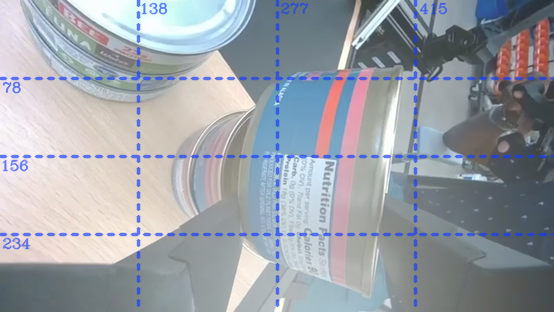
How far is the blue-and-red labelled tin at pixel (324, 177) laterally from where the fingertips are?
Right by 0.004 m
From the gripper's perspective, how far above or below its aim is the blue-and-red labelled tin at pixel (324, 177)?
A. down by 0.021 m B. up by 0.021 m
B. up by 0.021 m
